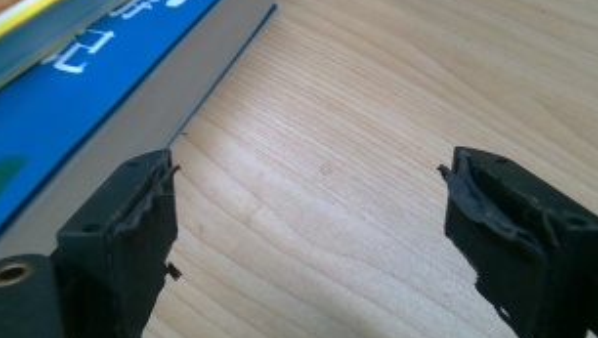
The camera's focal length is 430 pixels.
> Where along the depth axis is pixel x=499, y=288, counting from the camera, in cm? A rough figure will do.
8
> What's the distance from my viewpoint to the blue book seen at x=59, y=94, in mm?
138
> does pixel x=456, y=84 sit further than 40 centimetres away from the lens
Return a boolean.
false
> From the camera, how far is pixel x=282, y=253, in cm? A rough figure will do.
15
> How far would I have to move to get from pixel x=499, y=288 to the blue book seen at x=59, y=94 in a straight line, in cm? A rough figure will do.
14
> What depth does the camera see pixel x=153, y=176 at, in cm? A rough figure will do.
8
